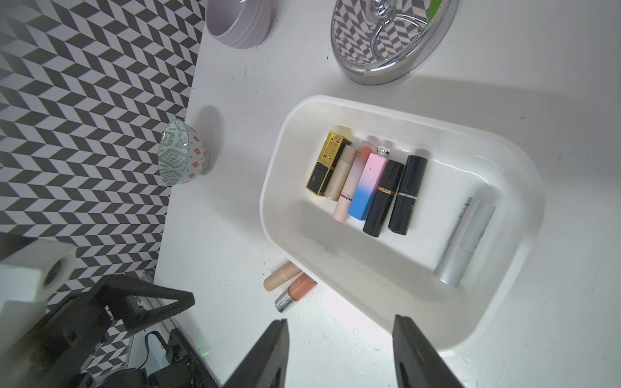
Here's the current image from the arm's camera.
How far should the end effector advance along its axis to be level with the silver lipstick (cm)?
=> 9.8cm
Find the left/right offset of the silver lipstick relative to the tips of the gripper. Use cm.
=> 12.0cm right
